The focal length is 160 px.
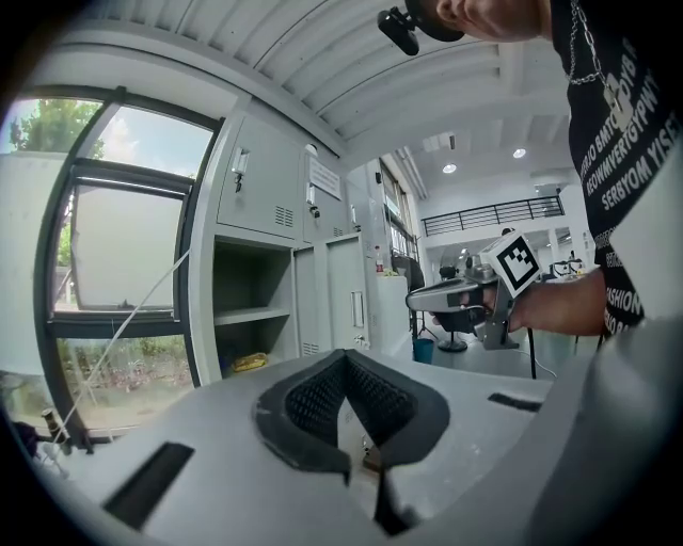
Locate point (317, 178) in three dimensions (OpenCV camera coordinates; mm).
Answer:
(-113, -421, 663)

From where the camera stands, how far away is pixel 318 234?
2.100ft

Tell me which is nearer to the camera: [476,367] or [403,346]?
[403,346]

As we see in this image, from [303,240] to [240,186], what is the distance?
0.899ft

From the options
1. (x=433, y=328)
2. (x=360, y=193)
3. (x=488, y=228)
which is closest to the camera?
(x=360, y=193)

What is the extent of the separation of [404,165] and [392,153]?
3.289 feet

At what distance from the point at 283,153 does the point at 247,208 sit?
0.299 metres

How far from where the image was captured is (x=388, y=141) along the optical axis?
4.465 feet

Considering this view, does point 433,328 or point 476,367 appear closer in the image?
point 476,367

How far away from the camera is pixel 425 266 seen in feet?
18.717

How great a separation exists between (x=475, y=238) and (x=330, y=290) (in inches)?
289.33

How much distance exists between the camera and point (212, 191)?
0.328 m

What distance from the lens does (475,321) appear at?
20.7 centimetres

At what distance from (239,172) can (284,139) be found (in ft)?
0.934

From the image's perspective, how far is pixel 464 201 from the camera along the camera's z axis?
17.787 feet

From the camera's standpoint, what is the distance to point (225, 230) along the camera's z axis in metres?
0.356

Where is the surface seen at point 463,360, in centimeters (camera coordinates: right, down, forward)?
(140.7, 104.0, 147.3)

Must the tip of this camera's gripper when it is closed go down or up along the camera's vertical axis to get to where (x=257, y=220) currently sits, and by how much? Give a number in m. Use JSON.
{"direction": "up", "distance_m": 0.206}

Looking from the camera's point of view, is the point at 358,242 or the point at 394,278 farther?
the point at 394,278

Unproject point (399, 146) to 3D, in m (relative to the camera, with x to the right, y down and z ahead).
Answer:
(0.608, -1.339, 1.412)

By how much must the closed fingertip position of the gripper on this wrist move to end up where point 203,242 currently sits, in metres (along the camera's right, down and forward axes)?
(-0.339, -0.123, 0.201)

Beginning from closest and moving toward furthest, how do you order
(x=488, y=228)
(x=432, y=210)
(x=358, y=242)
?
1. (x=358, y=242)
2. (x=488, y=228)
3. (x=432, y=210)

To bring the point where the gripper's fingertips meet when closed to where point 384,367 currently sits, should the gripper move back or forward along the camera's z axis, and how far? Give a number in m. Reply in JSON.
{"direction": "back", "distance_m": 0.026}

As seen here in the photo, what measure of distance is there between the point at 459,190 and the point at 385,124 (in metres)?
6.398

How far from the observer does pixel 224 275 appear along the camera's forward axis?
637 millimetres

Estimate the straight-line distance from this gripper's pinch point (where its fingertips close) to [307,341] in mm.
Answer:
462

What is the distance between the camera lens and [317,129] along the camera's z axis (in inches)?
49.21
